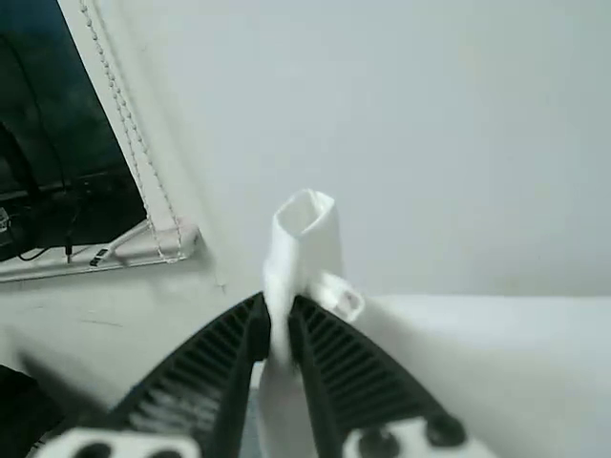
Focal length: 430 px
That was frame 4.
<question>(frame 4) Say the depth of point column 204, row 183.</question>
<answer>The depth is 53.7 cm.</answer>
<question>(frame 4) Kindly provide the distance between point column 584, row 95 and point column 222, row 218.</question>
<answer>The distance is about 40.6 cm.</answer>
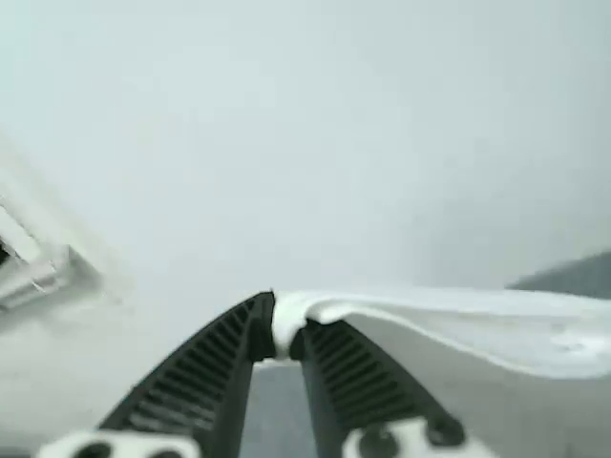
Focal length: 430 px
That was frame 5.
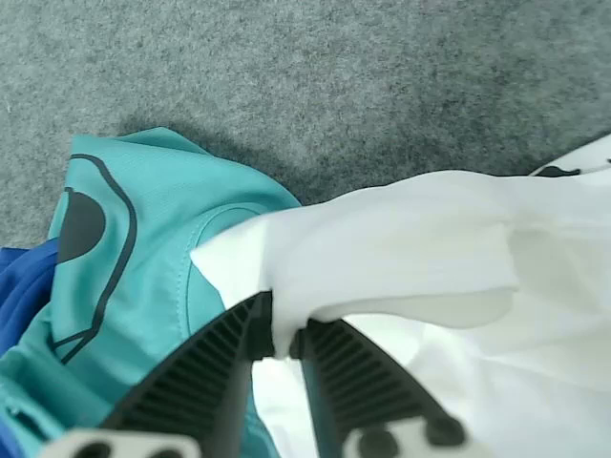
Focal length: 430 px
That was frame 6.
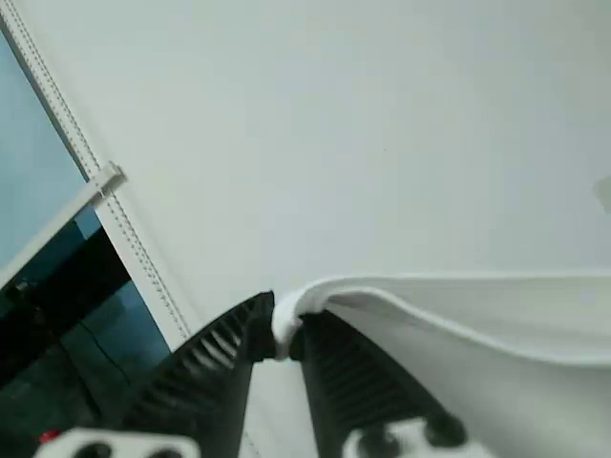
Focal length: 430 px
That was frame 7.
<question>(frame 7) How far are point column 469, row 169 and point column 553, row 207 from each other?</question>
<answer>Close to 9.9 cm.</answer>
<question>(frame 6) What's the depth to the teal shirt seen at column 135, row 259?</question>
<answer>Looks like 21.3 cm.</answer>
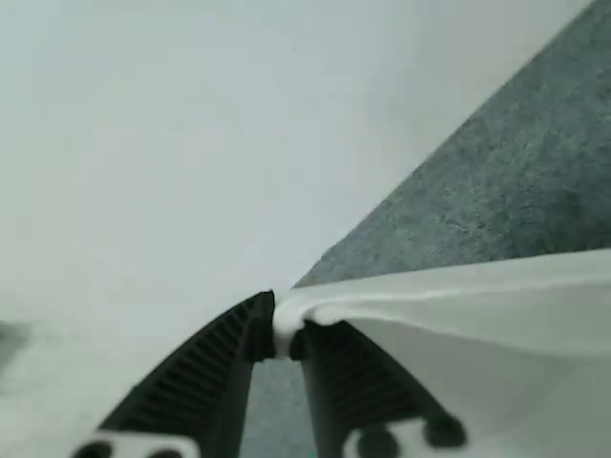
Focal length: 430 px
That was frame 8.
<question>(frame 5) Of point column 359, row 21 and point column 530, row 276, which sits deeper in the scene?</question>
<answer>The more distant is point column 530, row 276.</answer>
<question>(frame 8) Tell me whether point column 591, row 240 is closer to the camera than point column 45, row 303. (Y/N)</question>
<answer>Y.</answer>
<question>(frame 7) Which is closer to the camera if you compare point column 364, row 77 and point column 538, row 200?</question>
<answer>point column 538, row 200</answer>
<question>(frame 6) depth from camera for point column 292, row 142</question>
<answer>I'd say 25.2 cm.</answer>
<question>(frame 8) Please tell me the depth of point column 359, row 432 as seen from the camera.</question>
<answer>The depth is 7.6 cm.</answer>
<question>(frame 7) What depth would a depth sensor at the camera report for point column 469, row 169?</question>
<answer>It's 51.6 cm away.</answer>
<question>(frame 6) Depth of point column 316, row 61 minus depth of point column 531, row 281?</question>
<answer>Roughly 7.2 cm farther from the camera.</answer>
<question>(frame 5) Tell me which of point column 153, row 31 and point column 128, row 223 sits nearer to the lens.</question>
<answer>The nearer one is point column 153, row 31.</answer>
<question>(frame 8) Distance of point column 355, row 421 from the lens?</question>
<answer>Point column 355, row 421 sits about 8.3 cm away.</answer>
